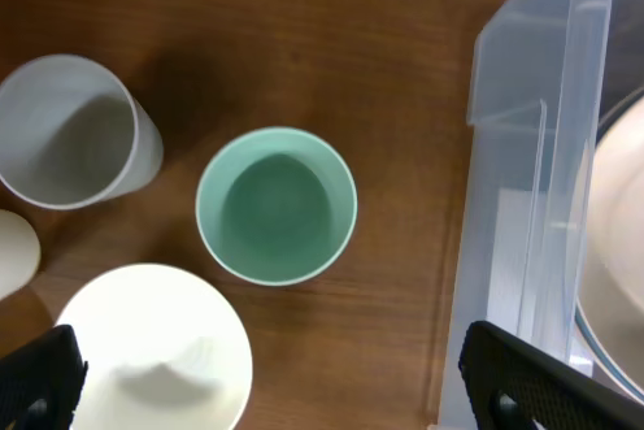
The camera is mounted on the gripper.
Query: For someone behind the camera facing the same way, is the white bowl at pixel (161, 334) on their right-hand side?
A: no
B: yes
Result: A
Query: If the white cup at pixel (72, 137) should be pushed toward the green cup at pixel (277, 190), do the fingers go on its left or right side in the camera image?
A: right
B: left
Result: B
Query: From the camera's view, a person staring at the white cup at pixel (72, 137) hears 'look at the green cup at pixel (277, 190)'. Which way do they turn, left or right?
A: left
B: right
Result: B
